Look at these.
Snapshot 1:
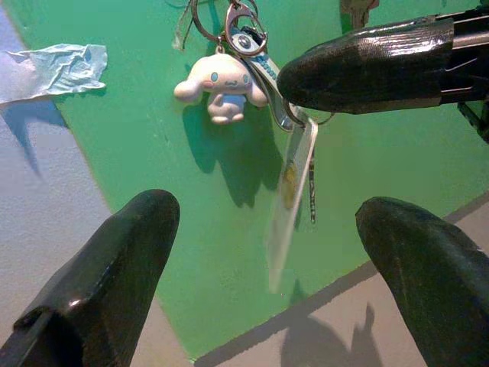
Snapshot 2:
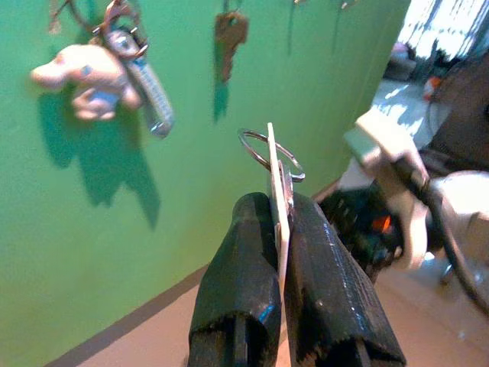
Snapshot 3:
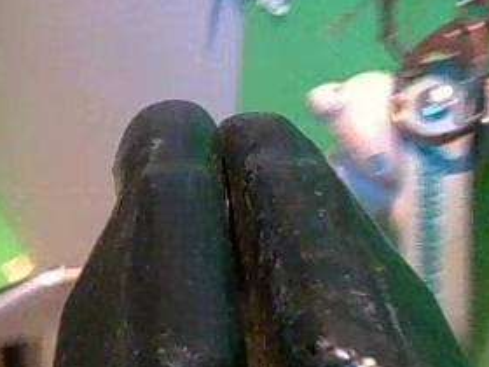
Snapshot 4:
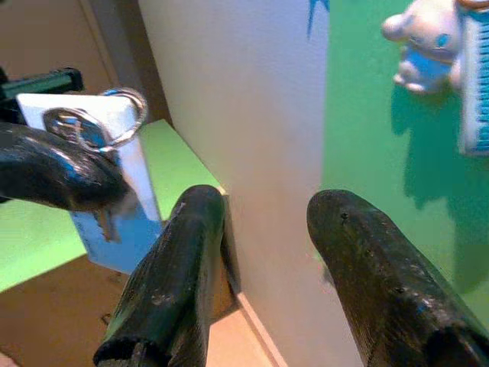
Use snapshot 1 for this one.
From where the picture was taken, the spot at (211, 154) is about twenty-two centimetres away.
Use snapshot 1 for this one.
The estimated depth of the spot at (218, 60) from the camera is eighteen centimetres.
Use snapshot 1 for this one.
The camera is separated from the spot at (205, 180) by twenty-two centimetres.
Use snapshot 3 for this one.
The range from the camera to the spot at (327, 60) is twenty-three centimetres.
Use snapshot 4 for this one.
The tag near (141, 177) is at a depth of eleven centimetres.
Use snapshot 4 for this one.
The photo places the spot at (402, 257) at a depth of six centimetres.
